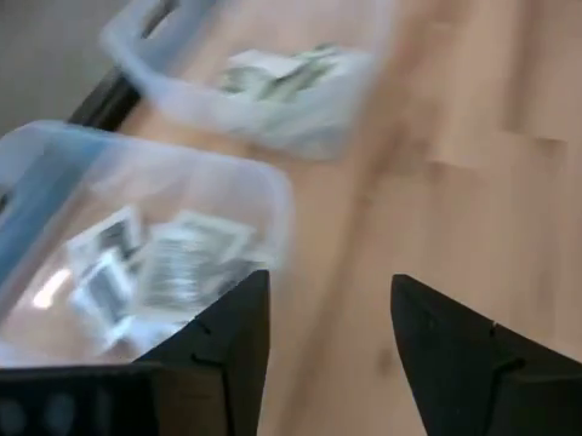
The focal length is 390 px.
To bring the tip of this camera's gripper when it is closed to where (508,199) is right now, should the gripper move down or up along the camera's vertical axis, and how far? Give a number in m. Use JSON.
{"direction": "up", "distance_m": 0.033}

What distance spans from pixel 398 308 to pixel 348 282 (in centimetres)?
16.1

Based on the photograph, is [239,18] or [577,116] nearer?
[577,116]

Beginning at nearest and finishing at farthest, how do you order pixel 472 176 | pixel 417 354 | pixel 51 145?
pixel 417 354
pixel 51 145
pixel 472 176

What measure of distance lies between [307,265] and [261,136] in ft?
0.370

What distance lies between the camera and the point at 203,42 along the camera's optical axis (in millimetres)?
400

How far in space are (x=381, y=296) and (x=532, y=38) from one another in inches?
11.26

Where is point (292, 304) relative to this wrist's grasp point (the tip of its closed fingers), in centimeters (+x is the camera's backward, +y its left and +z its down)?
(-14.5, 1.1, 3.6)

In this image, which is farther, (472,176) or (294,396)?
(472,176)

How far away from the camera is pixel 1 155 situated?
24.8cm

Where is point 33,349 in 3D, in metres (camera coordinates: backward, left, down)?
(-0.260, 0.170, 0.087)

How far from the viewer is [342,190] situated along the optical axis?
0.293 meters

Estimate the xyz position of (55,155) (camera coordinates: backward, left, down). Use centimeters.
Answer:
(-27.5, 16.4, -4.3)

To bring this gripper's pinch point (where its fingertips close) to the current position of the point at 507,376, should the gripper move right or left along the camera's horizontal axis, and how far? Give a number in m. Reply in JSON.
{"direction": "right", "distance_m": 0.019}

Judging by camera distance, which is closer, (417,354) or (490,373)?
(490,373)

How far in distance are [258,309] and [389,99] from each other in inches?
11.51

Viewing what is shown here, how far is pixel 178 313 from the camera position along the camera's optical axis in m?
0.218

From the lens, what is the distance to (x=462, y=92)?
328 millimetres

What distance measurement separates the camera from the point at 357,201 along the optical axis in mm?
287

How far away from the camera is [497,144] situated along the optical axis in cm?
29.6

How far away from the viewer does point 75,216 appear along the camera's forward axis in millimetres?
309

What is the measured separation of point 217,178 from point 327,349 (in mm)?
159

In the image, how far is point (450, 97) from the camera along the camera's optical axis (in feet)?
1.071

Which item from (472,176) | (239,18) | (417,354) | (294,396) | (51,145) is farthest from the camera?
(239,18)

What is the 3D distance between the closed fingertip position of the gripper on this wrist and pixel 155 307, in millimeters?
149

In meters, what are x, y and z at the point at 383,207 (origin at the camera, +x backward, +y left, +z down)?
(-0.281, -0.067, -0.007)

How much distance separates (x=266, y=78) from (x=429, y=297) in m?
0.283
